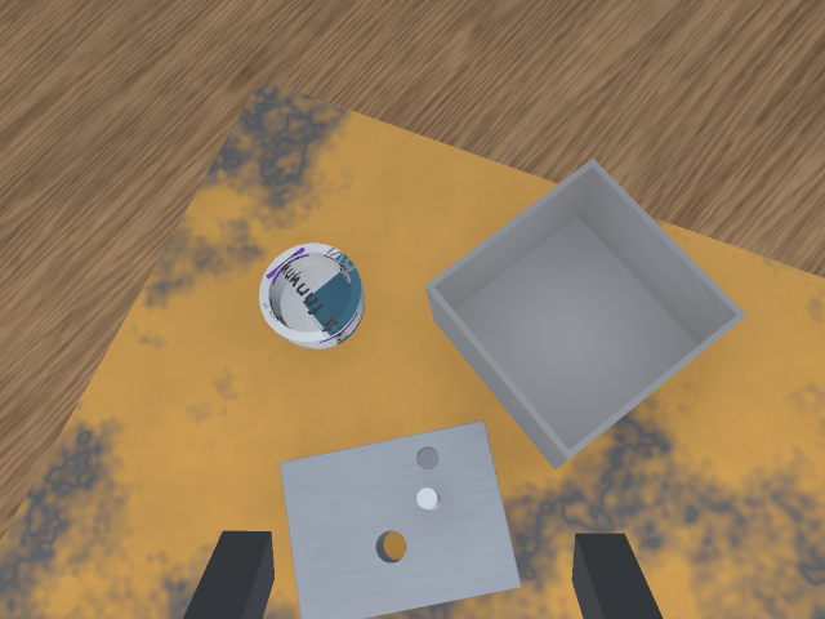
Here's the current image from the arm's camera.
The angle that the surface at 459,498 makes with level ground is 0 deg.
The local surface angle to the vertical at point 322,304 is 90 deg.
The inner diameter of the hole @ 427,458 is 1 cm.
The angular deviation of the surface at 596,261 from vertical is 90 deg.
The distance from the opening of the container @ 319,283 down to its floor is 2 cm.
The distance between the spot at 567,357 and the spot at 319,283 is 13 cm.
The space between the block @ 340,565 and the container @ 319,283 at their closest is 5 cm.
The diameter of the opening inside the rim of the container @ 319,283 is 4 cm.
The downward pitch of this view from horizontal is 73 deg.
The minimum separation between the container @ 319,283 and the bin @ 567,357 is 4 cm.
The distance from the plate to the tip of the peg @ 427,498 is 3 cm.
